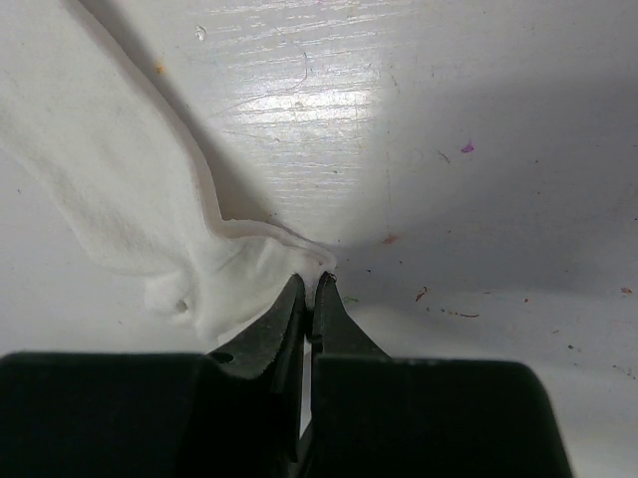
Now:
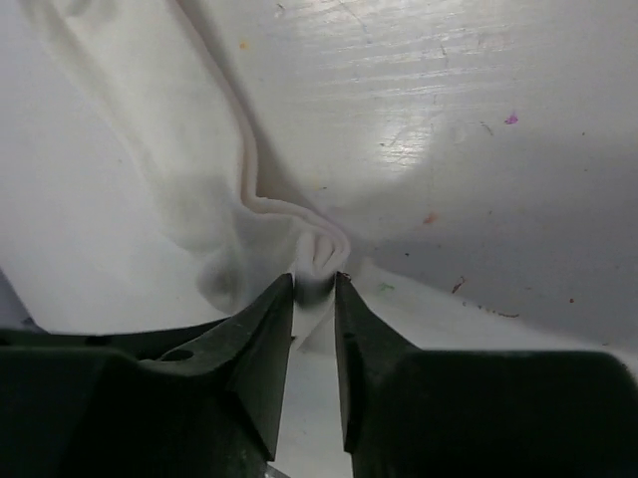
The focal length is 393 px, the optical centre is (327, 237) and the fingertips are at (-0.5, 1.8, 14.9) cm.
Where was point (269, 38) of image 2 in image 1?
[193, 61]
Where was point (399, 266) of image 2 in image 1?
[361, 281]
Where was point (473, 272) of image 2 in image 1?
[435, 282]
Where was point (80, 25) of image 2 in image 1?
out of view
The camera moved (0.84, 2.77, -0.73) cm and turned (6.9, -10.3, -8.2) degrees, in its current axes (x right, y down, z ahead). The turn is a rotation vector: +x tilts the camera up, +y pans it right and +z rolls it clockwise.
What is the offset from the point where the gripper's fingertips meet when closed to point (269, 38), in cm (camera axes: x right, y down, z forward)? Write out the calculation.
Same point in image 1: (193, 61)
Lens distortion: small
Without the rotation = (193, 61) rotated by (-6.9, 10.3, 8.2) degrees = (293, 110)
Parallax in y = 110 - 38 = 72 px
Pixels from centre = 110 - 237 = -127 px
Depth = (focal length * move down - pixels from centre * move ahead) / parallax = (393 * 2.77 - (-127) * (-0.73)) / 72 = (1088.61 - 92.71) / 72 = 995.9 / 72 = 13.8 cm
Right of the camera = (x - centre x) * depth / focal length = (269 - 327) * 13.8 / 393 = -2.0 cm
Down from the camera = (y - centre y) * depth / focal length = (38 - 237) * 13.8 / 393 = -7.0 cm
From the fingertips = (right, down, depth) - fingertips = (-2.0, -7.0, 13.8) - (-0.5, 1.8, 14.9) = (-1.5, -8.8, -1.1) cm
If I closed now, would that point be between the fingertips? no
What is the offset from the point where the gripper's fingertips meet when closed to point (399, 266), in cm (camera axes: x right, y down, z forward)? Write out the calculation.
Same point in image 1: (361, 281)
Lens distortion: small
Without the rotation = (361, 281) rotated by (-6.9, 10.3, 8.2) degrees = (425, 342)
Parallax in y = 342 - 266 = 76 px
Pixels from centre = 342 - 237 = 105 px
Depth = (focal length * move down - pixels from centre * move ahead) / parallax = (393 * 2.77 - 105 * (-0.73)) / 76 = (1088.61 - (-76.65)) / 76 = 1165.26 / 76 = 15.3 cm
Right of the camera = (x - centre x) * depth / focal length = (399 - 327) * 15.3 / 393 = 2.8 cm
Down from the camera = (y - centre y) * depth / focal length = (266 - 237) * 15.3 / 393 = 1.1 cm
From the fingertips = (right, down, depth) - fingertips = (2.8, 1.1, 15.3) - (-0.5, 1.8, 14.9) = (3.3, -0.7, 0.4) cm
If I closed now, would that point be between the fingertips? maybe
